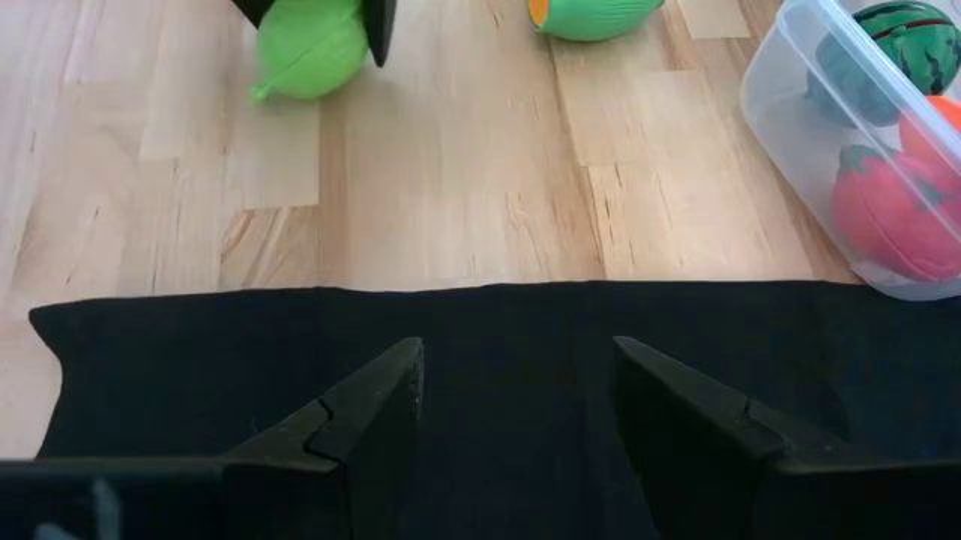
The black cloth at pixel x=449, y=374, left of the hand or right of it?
left
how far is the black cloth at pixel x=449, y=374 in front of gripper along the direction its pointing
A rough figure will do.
approximately 8 centimeters
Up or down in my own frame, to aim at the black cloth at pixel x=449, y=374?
down
